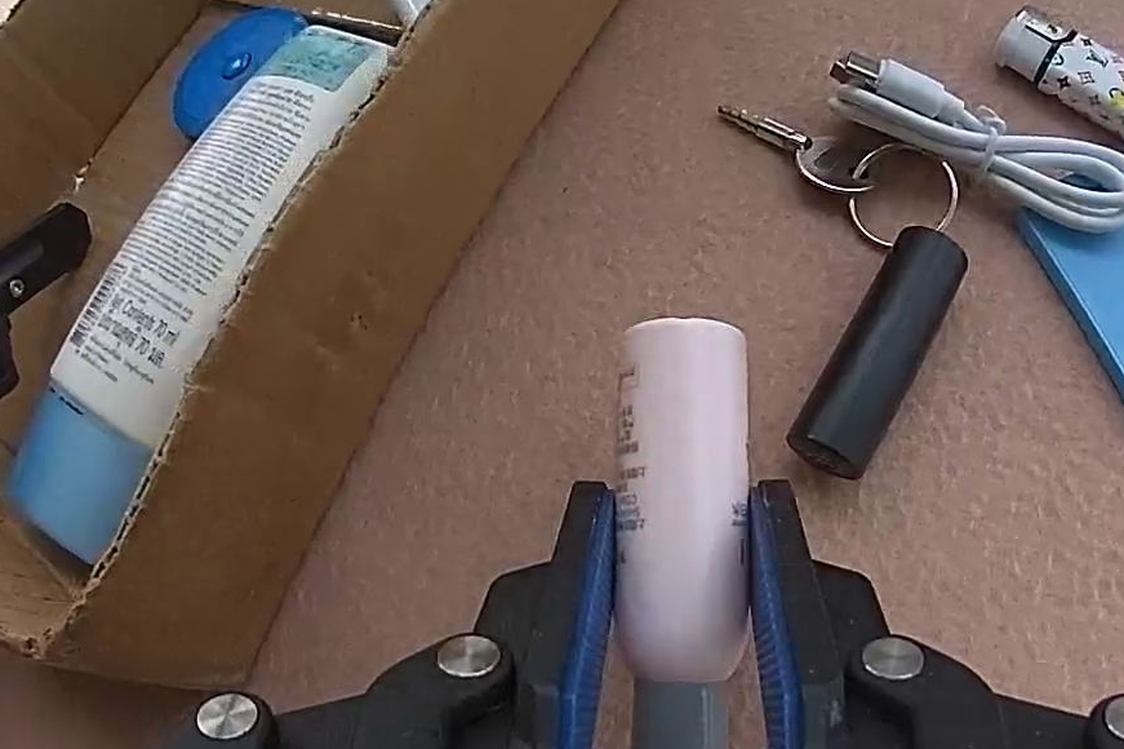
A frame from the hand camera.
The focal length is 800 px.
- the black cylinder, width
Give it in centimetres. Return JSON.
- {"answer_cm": 1.6}
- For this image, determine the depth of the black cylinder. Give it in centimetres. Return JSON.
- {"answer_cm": 14.7}
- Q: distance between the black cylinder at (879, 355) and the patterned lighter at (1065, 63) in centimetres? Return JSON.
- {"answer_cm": 9.6}
